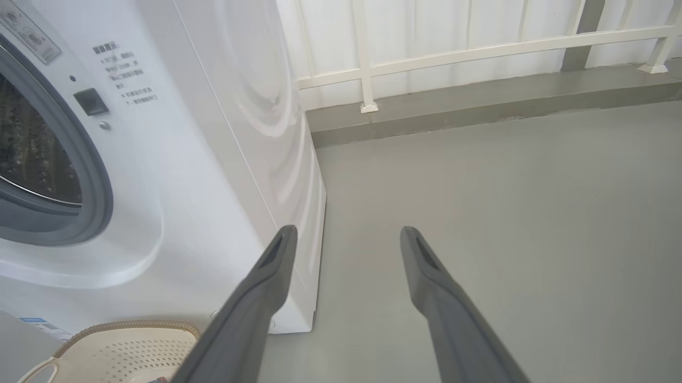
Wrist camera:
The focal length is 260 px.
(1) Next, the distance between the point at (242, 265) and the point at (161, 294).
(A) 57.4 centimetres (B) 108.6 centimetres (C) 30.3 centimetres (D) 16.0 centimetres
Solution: (D)
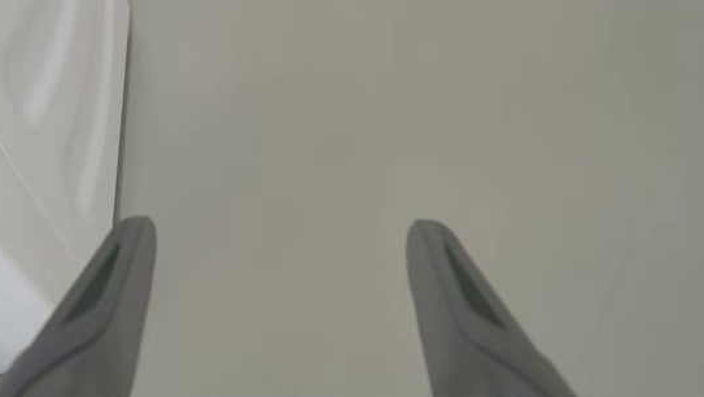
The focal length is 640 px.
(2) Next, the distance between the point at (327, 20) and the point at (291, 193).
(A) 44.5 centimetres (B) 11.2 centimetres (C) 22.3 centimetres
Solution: (C)
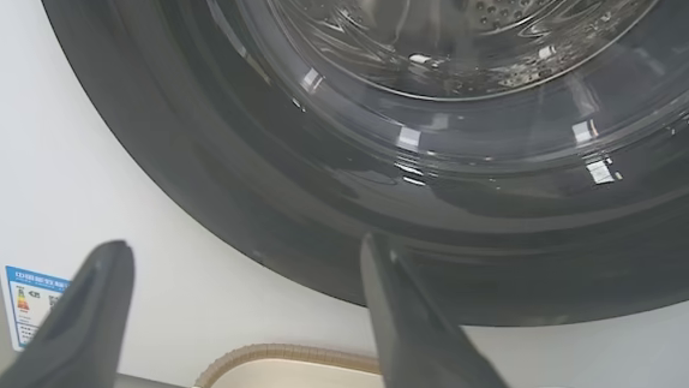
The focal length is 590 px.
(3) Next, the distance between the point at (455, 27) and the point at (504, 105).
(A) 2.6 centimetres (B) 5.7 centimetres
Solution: (B)
